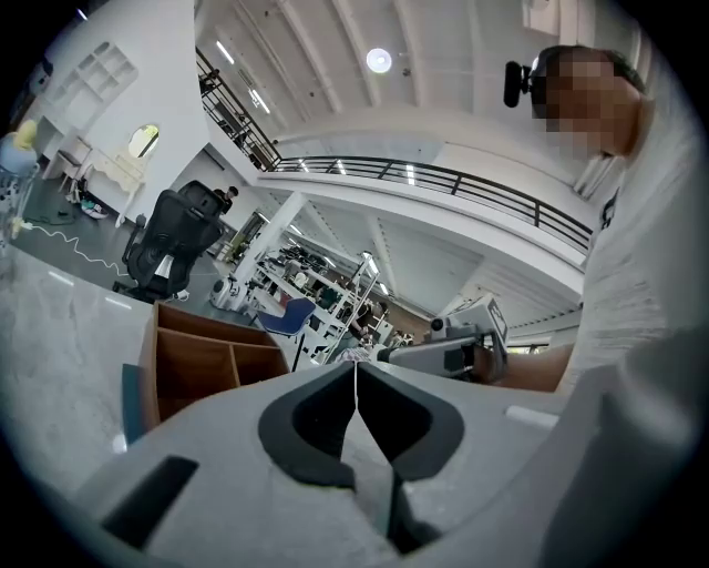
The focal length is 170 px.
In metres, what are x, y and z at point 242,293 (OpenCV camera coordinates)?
(-1.681, 0.203, 2.211)

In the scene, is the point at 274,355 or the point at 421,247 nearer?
the point at 274,355

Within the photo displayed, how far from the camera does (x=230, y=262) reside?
5486 millimetres

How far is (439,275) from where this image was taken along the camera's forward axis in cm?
361.5

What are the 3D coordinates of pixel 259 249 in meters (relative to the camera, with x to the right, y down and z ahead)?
(-1.791, -0.578, 2.871)

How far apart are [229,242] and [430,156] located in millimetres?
7448

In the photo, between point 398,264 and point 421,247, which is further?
point 398,264

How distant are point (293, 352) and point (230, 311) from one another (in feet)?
7.21

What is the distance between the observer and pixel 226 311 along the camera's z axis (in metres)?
2.11

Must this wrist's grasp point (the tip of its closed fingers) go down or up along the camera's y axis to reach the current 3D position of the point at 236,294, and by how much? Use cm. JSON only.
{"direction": "down", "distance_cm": 16.0}

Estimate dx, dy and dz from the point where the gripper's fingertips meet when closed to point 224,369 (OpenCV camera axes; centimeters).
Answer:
(-18.8, 7.1, 6.9)

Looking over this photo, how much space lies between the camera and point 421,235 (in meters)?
2.80

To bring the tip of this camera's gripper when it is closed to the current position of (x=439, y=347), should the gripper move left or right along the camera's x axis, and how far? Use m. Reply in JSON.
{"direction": "right", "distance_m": 0.069}

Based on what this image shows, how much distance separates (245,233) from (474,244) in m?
6.84

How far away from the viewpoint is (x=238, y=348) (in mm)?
203

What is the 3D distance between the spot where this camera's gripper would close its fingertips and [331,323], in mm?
2197

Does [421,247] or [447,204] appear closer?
[447,204]

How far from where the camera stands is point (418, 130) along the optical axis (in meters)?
3.04

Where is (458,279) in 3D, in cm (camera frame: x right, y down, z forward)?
(218.1, -1.7, 322.5)

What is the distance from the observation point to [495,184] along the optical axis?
206.0 cm

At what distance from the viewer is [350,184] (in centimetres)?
253.5

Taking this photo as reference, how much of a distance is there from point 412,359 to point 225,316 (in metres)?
2.64

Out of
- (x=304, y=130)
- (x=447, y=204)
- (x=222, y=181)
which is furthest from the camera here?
(x=304, y=130)

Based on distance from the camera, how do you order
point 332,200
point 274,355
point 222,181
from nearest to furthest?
point 274,355
point 332,200
point 222,181

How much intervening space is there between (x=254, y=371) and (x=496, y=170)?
4168 mm

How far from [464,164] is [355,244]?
3462mm

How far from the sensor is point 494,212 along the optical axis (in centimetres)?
162.5
